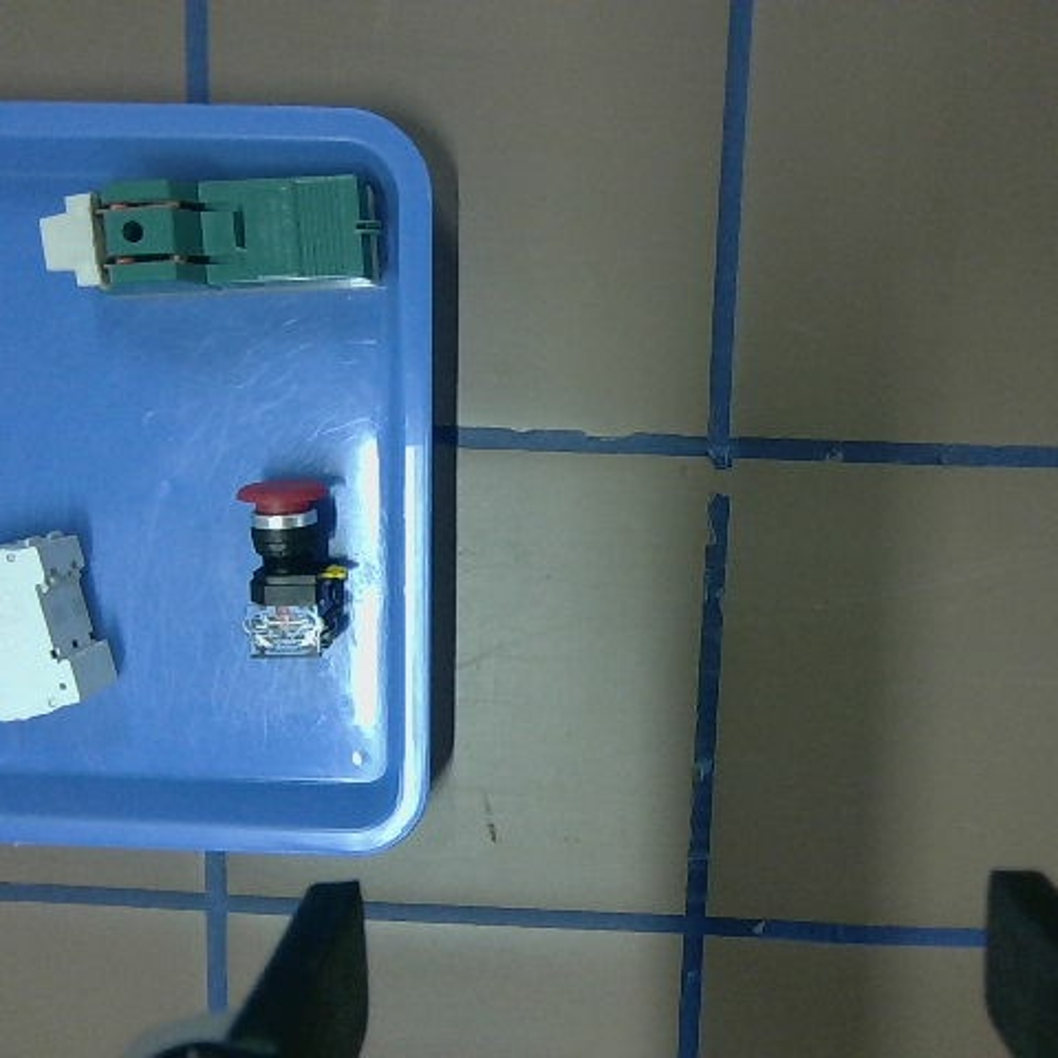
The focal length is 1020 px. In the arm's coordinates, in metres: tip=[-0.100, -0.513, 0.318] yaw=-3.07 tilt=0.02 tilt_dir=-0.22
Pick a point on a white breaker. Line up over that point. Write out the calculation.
White breaker: pixel (5, 638)
Where the gripper would land: (632, 580)
Gap right in the picture: about -0.283 m
Gap up in the picture: about -0.016 m
Picture right, in the arm's axes = (cos(yaw), sin(yaw)) = (cos(-3.07), sin(-3.07)) = (-0.997, -0.072)
Picture up, in the arm's axes = (-sin(yaw), cos(yaw)) = (0.072, -0.997)
Move = gap right * picture right + gap up * picture up = -0.283 * (-0.997, -0.072) + (-0.016) * (0.072, -0.997) = (0.281, 0.036) m
New position = tip + move = (-0.100, -0.513) + (0.281, 0.036) = (0.181, -0.477) m
Length of the move = sqrt(0.281^2 + 0.036^2) = 0.283 m
Lined up before moving (within 0.02 m)? 0.283 >= 0.02, so no
